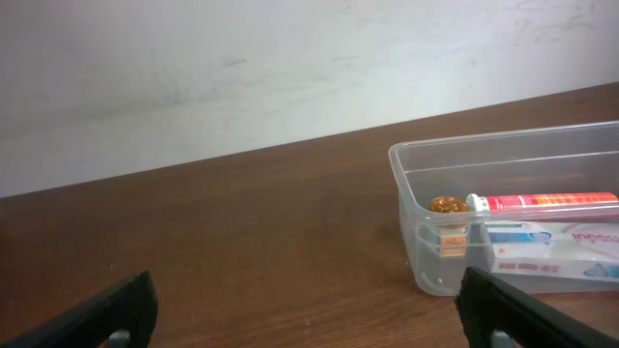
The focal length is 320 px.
Q: what depth is the point at (180, 35) at
A rough figure will do. Don't use digits.
A: Fifty-two centimetres.
Q: does the camera sit more than 30 centimetres from the point at (556, 40)
A: Yep.
Q: If you measured straight from the point at (144, 244) to the point at (556, 40) with a ruler, what would you get? A rough figure will do. Don't use digits.
A: Eighty-one centimetres.
Q: What is the range offset of the point at (469, 181) behind the point at (561, 286)? A rough figure will do. Don't use digits.
A: Seven centimetres.
Q: Measure the straight-line distance from the point at (483, 206) to the point at (472, 261). A rough figure will do. Don't use digits.
A: Ten centimetres.
